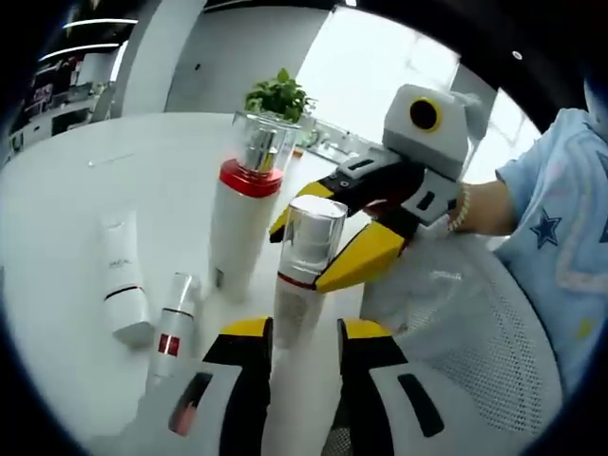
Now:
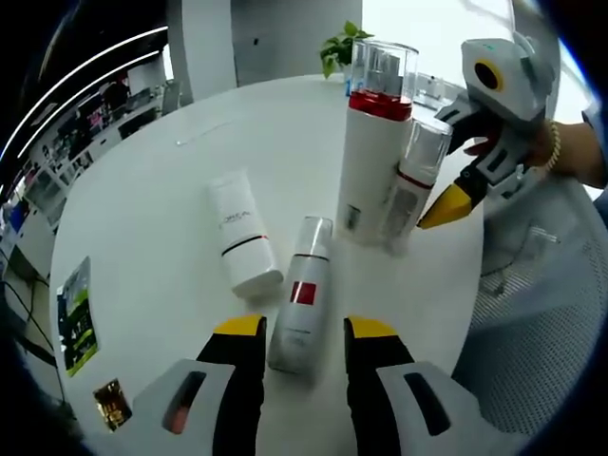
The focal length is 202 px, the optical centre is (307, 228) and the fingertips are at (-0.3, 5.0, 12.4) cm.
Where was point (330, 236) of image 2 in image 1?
[198, 293]
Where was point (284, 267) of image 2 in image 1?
[155, 319]
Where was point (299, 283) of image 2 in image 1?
[166, 335]
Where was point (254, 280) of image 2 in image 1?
[128, 328]
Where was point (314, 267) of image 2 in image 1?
[180, 322]
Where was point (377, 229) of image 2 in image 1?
[243, 290]
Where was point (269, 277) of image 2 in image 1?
[141, 327]
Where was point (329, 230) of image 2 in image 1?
[197, 288]
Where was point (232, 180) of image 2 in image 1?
[122, 222]
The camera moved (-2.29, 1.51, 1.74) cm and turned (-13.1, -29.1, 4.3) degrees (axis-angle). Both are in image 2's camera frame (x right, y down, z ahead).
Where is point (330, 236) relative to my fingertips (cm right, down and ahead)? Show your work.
In image 1: (198, 293)
Lens distortion: too large to triangulate
Depth ≈ 16.5 cm
Right of the camera = (x - centre x) · depth / focal length = (330 - 307) · 16.5 / 202 = 1.9 cm
Down from the camera = (y - centre y) · depth / focal length = (236 - 228) · 16.5 / 202 = 0.7 cm
Offset = (right, down, depth) - fingertips = (1.9, 0.7, 16.5) - (-0.3, 5.0, 12.4) = (2.2, -4.3, 4.1) cm
Between the fingers? no
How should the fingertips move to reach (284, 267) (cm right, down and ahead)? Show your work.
In image 1: (155, 319)
Lens distortion: too large to triangulate
Depth ≈ 16.9 cm
Right of the camera = (x - centre x) · depth / focal length = (284 - 307) · 16.9 / 202 = -1.9 cm
Down from the camera = (y - centre y) · depth / focal length = (267 - 228) · 16.9 / 202 = 3.3 cm
Offset = (right, down, depth) - fingertips = (-1.9, 3.3, 16.9) - (-0.3, 5.0, 12.4) = (-1.6, -1.7, 4.5) cm
Between the fingers? no
